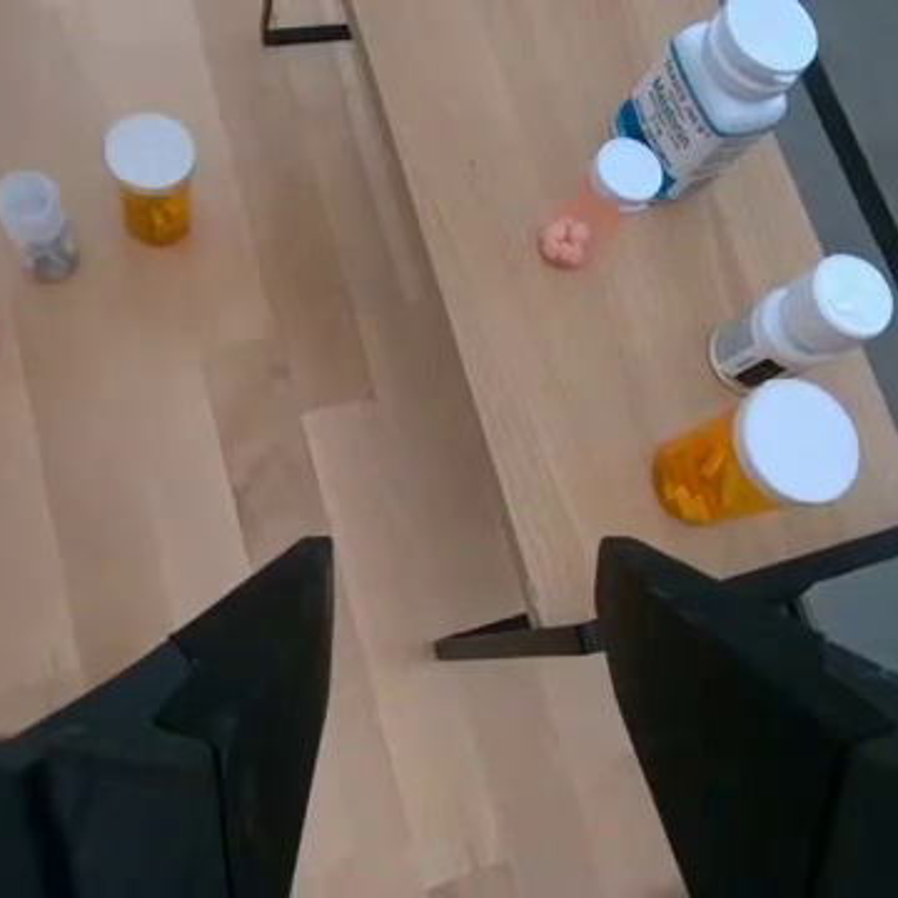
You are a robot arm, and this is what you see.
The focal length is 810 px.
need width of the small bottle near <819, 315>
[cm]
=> 3 cm
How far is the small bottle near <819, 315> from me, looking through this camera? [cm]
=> 30 cm
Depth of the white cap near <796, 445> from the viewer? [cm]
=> 27 cm
